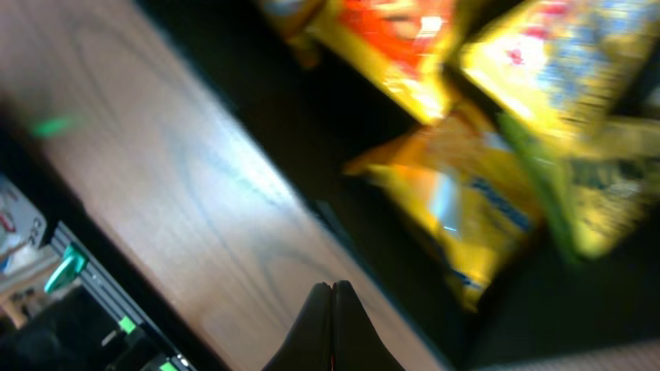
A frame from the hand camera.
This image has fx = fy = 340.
Of the point at column 74, row 292 and the point at column 171, row 107, the one with the larger depth is the point at column 74, row 292.
The point at column 485, row 298 lies at a distance from the point at column 74, row 292 of about 43.4 centimeters.
Seen from the camera, the point at column 256, row 207 lies at a depth of 22.8 centimeters.
The depth of the point at column 485, row 298 is 12.8 centimeters.
Comparing the point at column 375, row 265 and the point at column 193, row 233, the more distant object is the point at column 193, row 233.
The 3D distance between the point at column 375, row 265 and the point at column 228, row 37 comes to 9.9 centimeters.
Seen from the camera, the point at column 228, row 37 lies at a depth of 12.5 centimeters.
